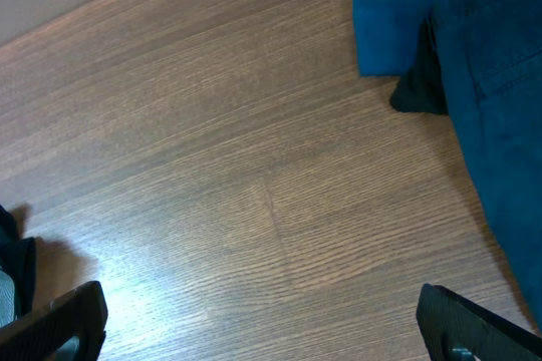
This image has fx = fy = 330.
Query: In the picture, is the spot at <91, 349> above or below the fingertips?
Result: Below.
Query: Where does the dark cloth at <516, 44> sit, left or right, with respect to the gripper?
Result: Right.
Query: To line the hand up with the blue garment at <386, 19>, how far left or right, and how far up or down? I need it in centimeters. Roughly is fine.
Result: 10 cm to the right, 8 cm up.
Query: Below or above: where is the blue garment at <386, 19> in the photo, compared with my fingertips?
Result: Above.
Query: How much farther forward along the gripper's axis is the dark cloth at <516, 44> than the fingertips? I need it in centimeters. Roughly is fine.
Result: 17 cm.
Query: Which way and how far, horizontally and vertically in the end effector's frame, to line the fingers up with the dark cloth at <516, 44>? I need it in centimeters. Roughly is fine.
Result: 17 cm to the right, 6 cm up.
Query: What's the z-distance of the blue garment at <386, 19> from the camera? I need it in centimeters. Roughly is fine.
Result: 28 cm.
